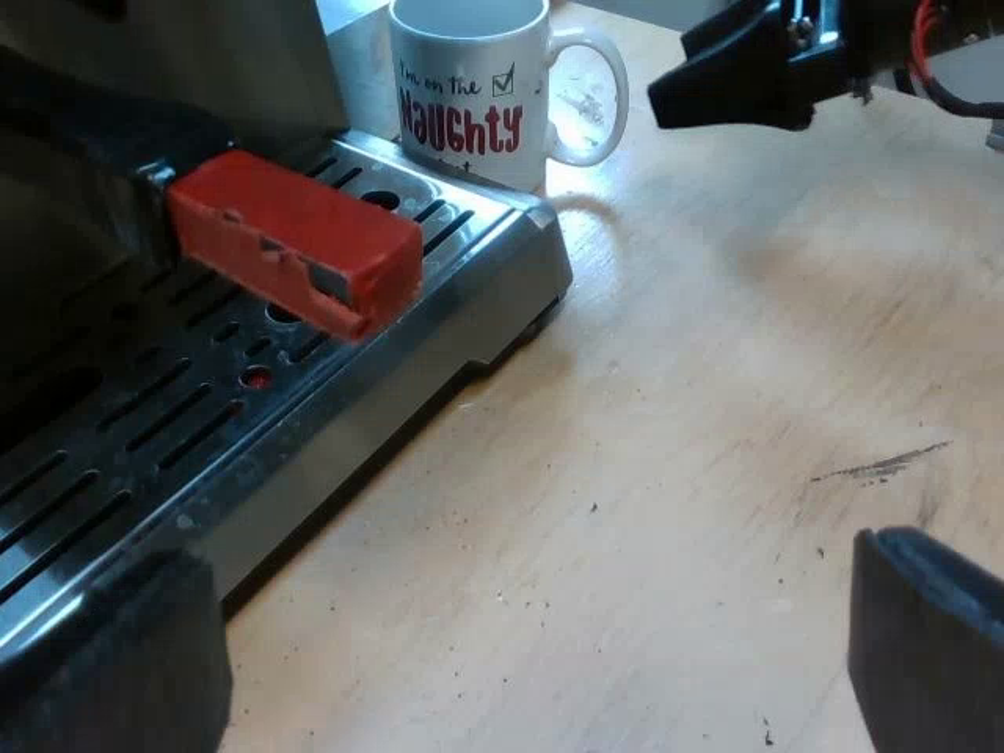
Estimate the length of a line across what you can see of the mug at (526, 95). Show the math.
True span ≈ 11.9 cm
Endpoints: (399, 95), (628, 95)
Span in the image = 628 - 399 = 229 px
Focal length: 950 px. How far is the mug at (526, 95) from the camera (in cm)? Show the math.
Distance from the camera = focal length * true span / span in the image = 950 * 11.9 / 229 = 49.4 cm
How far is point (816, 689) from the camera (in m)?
0.316
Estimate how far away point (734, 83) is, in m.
0.428
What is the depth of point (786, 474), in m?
0.382
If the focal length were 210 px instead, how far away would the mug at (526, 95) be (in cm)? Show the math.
Distance from the camera = focal length * true span / span in the image = 210 * 11.9 / 229 = 10.9 cm
